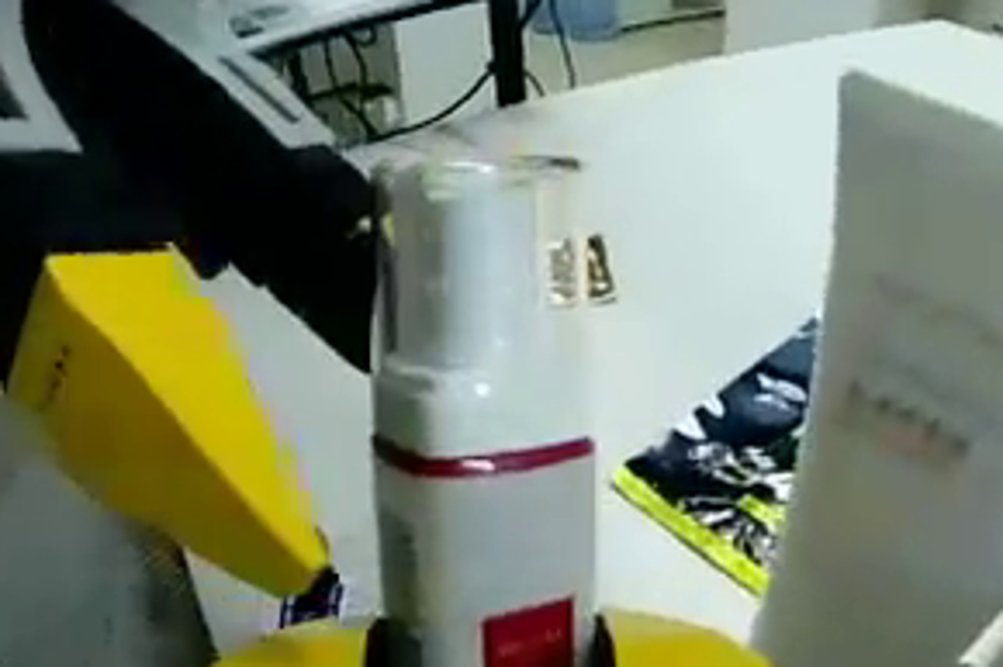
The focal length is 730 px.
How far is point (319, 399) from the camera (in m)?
0.325
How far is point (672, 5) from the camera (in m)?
3.575
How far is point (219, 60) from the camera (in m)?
0.143
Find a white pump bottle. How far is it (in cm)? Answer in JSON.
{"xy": [479, 506], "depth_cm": 9.1}
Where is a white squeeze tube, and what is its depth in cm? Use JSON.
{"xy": [973, 402], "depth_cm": 8.4}
